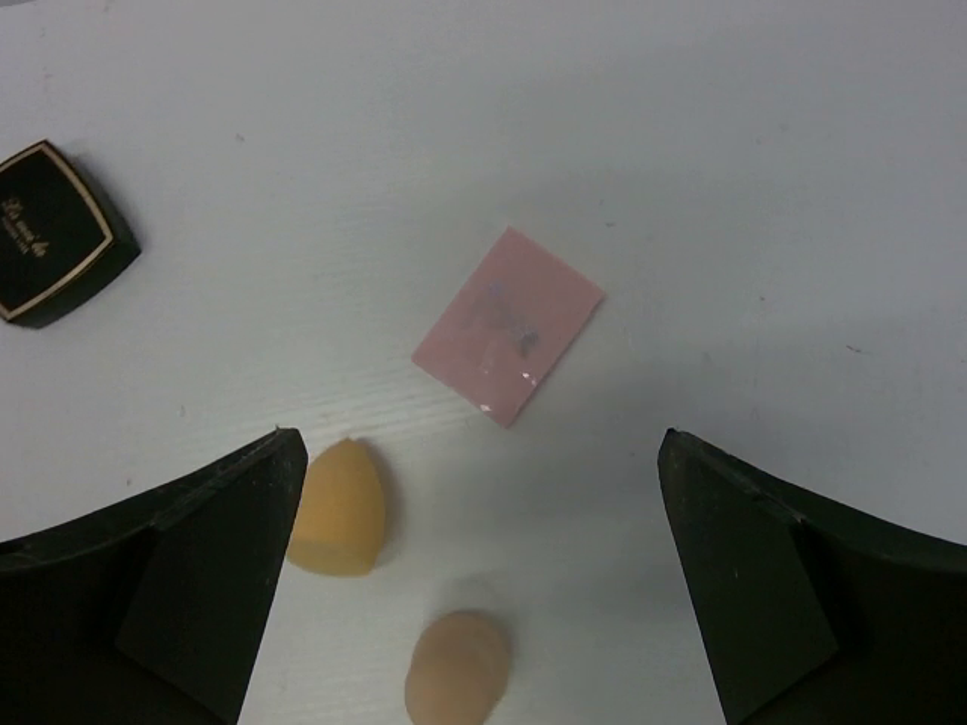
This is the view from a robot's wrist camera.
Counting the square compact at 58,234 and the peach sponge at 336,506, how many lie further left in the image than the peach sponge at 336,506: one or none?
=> One.
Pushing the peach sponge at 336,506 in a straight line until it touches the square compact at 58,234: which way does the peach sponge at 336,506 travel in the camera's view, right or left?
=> Left.
